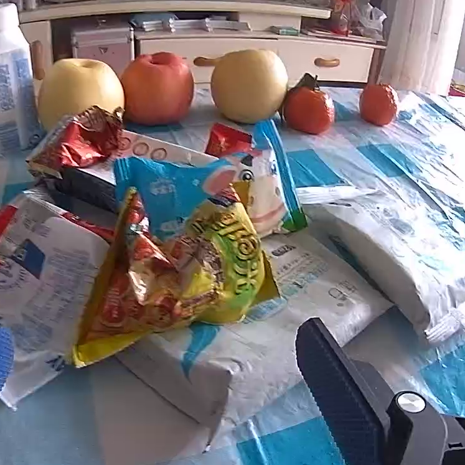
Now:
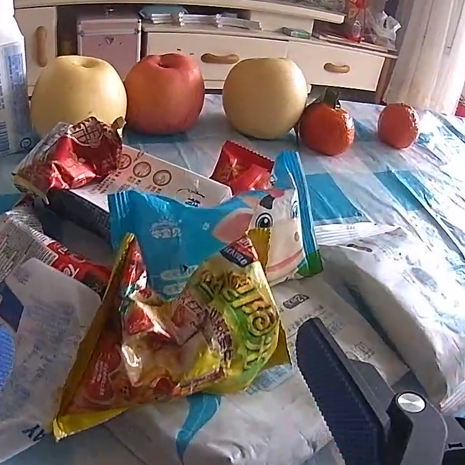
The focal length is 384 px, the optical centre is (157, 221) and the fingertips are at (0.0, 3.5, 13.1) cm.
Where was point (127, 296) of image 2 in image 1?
[132, 232]
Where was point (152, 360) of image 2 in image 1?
[156, 283]
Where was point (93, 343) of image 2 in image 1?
[105, 278]
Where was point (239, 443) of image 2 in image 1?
[238, 359]
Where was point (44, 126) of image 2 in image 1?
[50, 122]
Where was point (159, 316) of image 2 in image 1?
[159, 248]
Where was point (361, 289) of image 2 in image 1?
[343, 239]
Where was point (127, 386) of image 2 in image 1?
[136, 306]
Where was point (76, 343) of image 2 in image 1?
[91, 282]
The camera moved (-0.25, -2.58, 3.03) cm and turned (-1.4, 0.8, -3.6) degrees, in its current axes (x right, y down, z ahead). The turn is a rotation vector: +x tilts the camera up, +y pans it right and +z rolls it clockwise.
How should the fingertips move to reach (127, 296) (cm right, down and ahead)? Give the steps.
Same point in image 1: (132, 232)
Lens distortion: small
Without the rotation = (132, 232) rotated by (1.4, -0.8, 3.6) degrees = (126, 221)
Parallax in y = 221 - 296 = -75 px
Pixels from centre = 221 - 221 = 0 px
Depth = (focal length * move down - pixels from centre * move ahead) / parallax = (384 * (-2.58) - 0 * 3.03) / (-75) = (-990.72 - 0) / (-75) = -990.72 / (-75) = 13.2 cm
Right of the camera = (x - centre x) * depth / focal length = (127 - 157) * 13.2 / 384 = -1.0 cm
Down from the camera = (y - centre y) * depth / focal length = (296 - 221) * 13.2 / 384 = 2.6 cm
From the fingertips = (right, down, depth) - fingertips = (-1.0, 2.6, 13.2) - (0.0, 3.5, 13.1) = (-1.0, -0.9, 0.1) cm
Would closing now pinch that exact spot? yes
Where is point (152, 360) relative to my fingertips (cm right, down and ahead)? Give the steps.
Same point in image 1: (156, 283)
Lens distortion: small
Without the rotation = (156, 283) rotated by (1.4, -0.8, 3.6) degrees = (147, 273)
Parallax in y = 273 - 360 = -87 px
Pixels from centre = 273 - 221 = 52 px
Depth = (focal length * move down - pixels from centre * move ahead) / parallax = (384 * (-2.58) - 52 * 3.03) / (-87) = (-990.72 - 157.56) / (-87) = -1148.28 / (-87) = 13.2 cm
Right of the camera ≈ -0.2 cm
Down from the camera ≈ 5.0 cm
From the fingertips = (right, down, depth) - fingertips = (-0.2, 5.0, 13.2) - (0.0, 3.5, 13.1) = (-0.2, 1.5, 0.1) cm
Would closing now pinch that exact spot? maybe
